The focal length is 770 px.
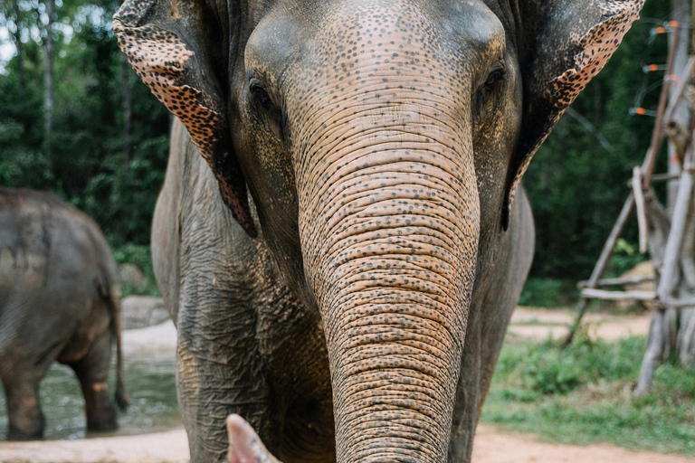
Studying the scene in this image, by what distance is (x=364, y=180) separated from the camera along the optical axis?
1519mm

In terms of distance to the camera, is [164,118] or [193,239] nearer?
[193,239]

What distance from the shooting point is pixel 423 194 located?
4.89ft

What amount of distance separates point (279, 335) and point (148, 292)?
15044mm

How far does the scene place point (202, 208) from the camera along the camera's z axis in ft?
8.44

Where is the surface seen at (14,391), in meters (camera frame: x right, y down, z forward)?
(-3.13, 1.50, 7.22)

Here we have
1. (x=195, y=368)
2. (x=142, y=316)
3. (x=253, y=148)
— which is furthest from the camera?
(x=142, y=316)

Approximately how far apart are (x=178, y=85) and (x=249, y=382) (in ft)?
3.27

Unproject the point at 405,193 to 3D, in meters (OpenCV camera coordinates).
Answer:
(0.11, -0.07, 1.48)

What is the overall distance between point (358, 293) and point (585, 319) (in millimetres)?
14413

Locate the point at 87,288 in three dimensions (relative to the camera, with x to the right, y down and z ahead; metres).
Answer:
(-2.64, 0.58, 7.83)

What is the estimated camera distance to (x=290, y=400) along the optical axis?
8.27ft

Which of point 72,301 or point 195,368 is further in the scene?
point 72,301

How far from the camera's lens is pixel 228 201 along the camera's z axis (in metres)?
2.21

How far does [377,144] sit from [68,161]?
20993 mm

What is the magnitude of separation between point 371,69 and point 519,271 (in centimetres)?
188

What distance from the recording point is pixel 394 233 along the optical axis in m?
1.46

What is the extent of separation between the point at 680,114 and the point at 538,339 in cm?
388

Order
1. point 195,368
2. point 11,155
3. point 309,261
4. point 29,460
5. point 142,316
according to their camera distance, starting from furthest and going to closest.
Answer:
point 11,155, point 142,316, point 29,460, point 195,368, point 309,261

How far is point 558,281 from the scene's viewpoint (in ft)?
64.6

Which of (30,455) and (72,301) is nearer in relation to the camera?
(30,455)

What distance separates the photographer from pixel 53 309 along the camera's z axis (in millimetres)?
7512

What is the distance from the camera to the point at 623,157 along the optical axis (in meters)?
19.7
